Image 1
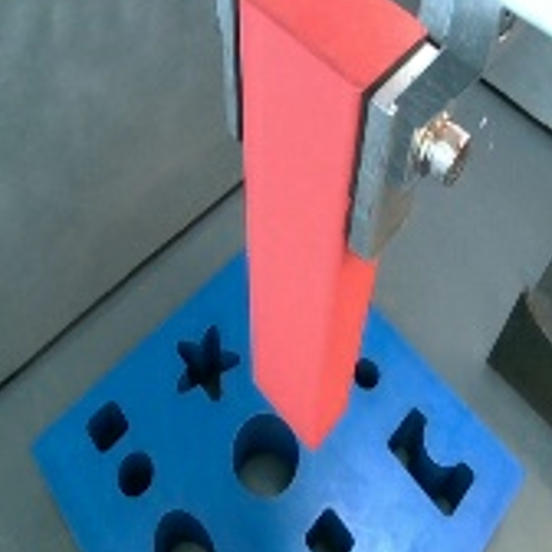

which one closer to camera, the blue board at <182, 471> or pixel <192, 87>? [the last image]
blue board at <182, 471>

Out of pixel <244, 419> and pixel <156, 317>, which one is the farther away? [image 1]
pixel <156, 317>

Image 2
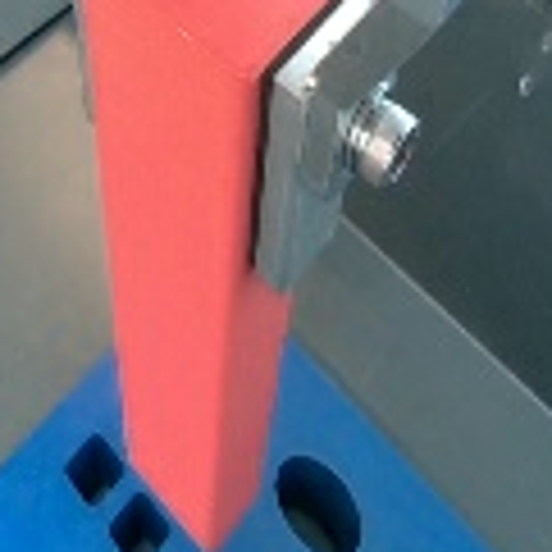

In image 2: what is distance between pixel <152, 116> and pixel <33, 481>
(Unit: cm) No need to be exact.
25

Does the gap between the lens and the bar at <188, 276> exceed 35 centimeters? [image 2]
no

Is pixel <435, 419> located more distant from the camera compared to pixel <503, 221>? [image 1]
no

